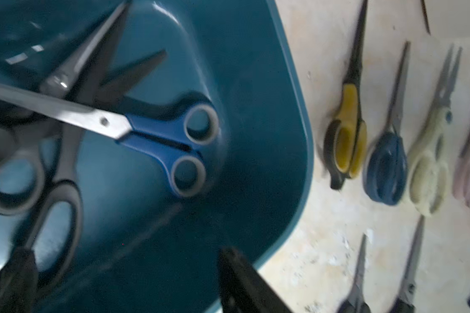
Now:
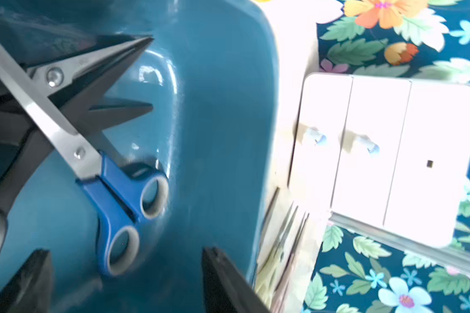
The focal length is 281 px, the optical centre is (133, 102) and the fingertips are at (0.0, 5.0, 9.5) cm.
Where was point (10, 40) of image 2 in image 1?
[27, 73]
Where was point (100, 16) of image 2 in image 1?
[87, 10]
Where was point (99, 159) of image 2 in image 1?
[123, 119]
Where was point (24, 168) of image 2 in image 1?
[70, 148]
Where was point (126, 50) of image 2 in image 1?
[112, 25]
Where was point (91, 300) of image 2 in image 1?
[178, 218]
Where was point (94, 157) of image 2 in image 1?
[118, 120]
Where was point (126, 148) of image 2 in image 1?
[158, 96]
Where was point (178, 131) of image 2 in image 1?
[202, 59]
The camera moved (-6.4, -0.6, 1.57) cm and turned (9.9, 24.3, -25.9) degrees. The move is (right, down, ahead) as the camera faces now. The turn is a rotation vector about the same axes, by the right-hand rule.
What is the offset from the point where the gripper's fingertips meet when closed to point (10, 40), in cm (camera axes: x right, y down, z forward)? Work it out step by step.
Match in image 1: (27, 73)
Lens distortion: small
Without the rotation = (27, 73) rotated by (-9.9, -24.3, 25.9) degrees = (-116, 33)
Shift in x = -116 - 10 = -126 px
Pixels from centre = -116 - 133 = -249 px
Depth = (focal length * move right - pixels from centre * move ahead) / shift = (281 * (-6.4) - (-249) * 1.57) / (-126) = (-1798.4 - (-390.93)) / (-126) = -1407.47 / (-126) = 11.2 cm
Right of the camera ~ -4.9 cm
Down from the camera ~ -2.3 cm
From the fingertips = (right, down, depth) - fingertips = (-4.9, -2.3, 11.2) - (0.0, 5.0, 9.5) = (-4.9, -7.3, 1.7) cm
If I closed now, would that point be between the fingertips? no
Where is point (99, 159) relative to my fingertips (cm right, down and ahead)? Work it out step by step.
Match in image 1: (123, 119)
Lens distortion: small
Without the rotation = (123, 119) rotated by (-9.9, -24.3, 25.9) degrees = (-24, 136)
Shift in x = -24 - 99 = -123 px
Pixels from centre = -24 - 133 = -157 px
Depth = (focal length * move right - pixels from centre * move ahead) / shift = (281 * (-6.4) - (-157) * 1.57) / (-123) = (-1798.4 - (-246.49)) / (-123) = -1551.91 / (-123) = 12.6 cm
Right of the camera ~ -1.5 cm
Down from the camera ~ 2.4 cm
From the fingertips = (right, down, depth) - fingertips = (-1.5, 2.4, 12.6) - (0.0, 5.0, 9.5) = (-1.5, -2.6, 3.1) cm
If I closed now, would that point be between the fingertips? no
